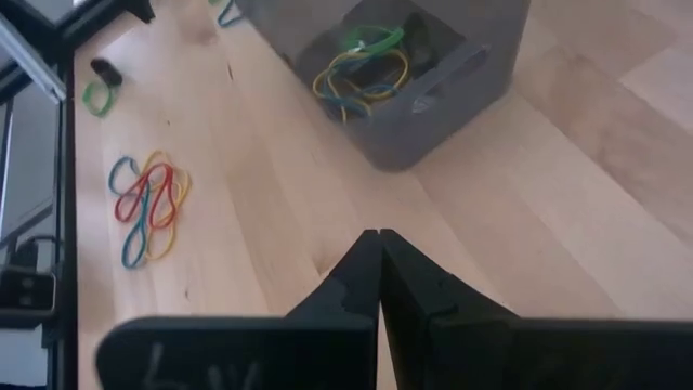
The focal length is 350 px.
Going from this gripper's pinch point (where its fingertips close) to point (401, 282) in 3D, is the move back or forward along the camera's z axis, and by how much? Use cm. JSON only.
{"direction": "back", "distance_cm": 2.8}

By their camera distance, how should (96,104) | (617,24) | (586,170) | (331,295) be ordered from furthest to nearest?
1. (96,104)
2. (617,24)
3. (586,170)
4. (331,295)

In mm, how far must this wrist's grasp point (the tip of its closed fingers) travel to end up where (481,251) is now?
130

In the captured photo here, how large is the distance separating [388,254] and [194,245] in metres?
0.257

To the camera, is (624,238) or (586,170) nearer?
(624,238)

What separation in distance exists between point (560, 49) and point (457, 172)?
4.61 inches

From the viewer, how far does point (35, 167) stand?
452 millimetres

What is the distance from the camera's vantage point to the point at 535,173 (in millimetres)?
221

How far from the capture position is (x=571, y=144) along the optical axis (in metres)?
0.220

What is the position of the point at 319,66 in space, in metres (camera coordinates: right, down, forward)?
(-0.023, -0.118, 0.326)

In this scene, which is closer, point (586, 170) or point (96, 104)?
point (586, 170)

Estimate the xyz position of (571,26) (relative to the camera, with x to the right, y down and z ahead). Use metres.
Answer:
(0.164, -0.121, 0.252)

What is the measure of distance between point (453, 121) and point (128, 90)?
0.417 m

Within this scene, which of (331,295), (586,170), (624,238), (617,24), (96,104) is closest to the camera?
(331,295)

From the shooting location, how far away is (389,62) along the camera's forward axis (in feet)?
0.933

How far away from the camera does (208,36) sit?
1.398 ft

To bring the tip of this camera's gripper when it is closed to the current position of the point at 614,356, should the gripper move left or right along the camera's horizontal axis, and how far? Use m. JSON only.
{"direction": "right", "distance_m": 0.016}

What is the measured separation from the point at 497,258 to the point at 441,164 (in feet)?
0.244

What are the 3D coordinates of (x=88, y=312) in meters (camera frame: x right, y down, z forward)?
(-0.235, 0.109, 0.319)

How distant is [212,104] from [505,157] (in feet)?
0.953

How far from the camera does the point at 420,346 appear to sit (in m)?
0.069

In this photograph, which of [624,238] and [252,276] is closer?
[624,238]

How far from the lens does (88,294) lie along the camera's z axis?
1.079 ft

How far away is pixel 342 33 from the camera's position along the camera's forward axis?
33.5 cm

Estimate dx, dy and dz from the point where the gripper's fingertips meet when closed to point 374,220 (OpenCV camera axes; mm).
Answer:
(10, 0, 141)

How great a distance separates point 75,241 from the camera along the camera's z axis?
0.369 meters

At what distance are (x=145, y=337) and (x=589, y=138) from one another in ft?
0.841
